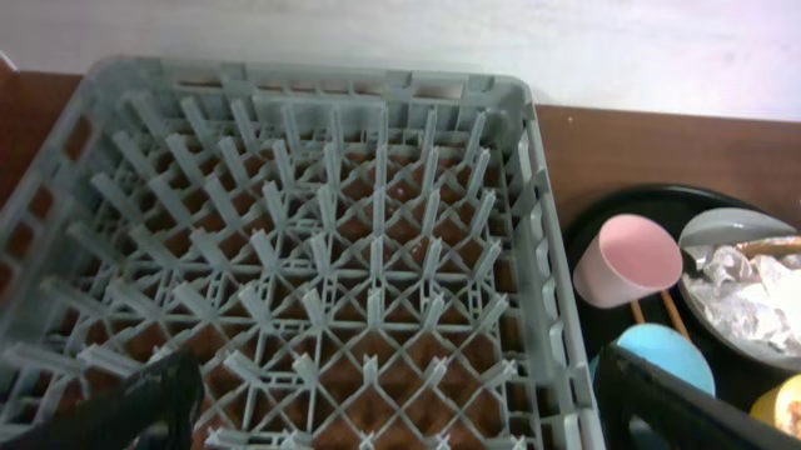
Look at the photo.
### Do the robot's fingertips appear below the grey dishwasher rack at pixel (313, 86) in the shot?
yes

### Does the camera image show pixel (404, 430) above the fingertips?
no

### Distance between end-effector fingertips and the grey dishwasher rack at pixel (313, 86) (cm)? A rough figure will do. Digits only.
45

